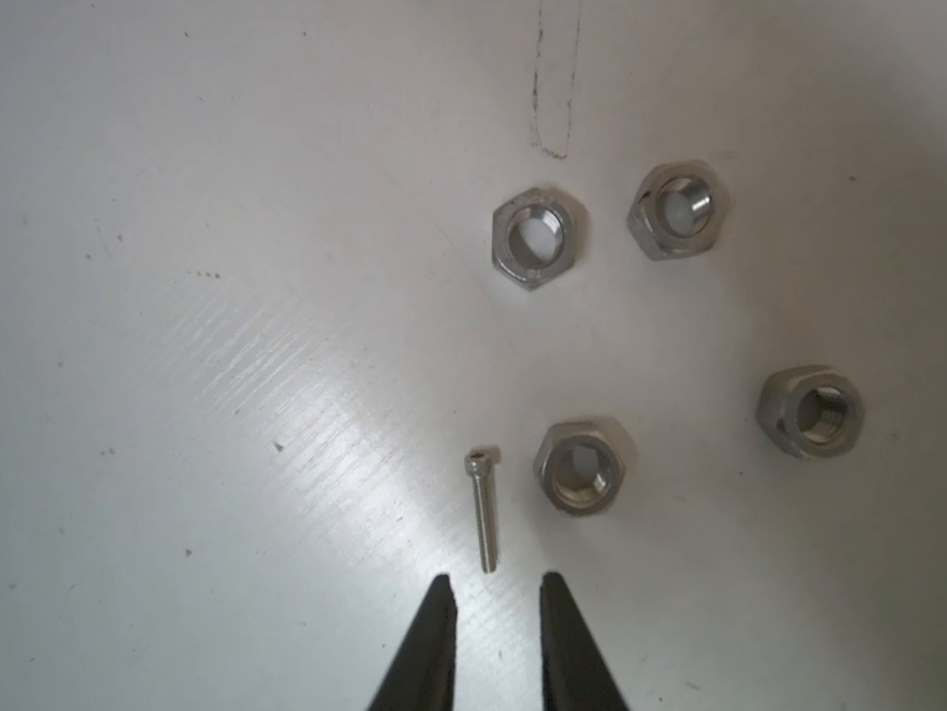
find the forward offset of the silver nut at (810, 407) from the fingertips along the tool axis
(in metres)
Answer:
Approximately 0.049 m.
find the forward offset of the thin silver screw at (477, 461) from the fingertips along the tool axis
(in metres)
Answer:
Approximately 0.040 m.
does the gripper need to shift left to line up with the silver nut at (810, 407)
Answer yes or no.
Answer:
No.
